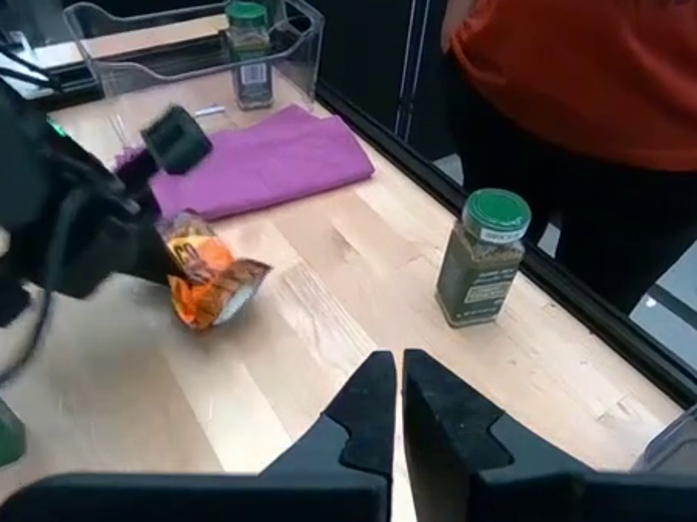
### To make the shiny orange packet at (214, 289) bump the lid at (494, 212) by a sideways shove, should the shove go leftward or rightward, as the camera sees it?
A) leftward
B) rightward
B

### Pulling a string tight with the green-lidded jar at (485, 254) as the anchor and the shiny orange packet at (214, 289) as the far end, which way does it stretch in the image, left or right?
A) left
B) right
A

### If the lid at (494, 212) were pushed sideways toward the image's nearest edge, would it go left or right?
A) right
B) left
A

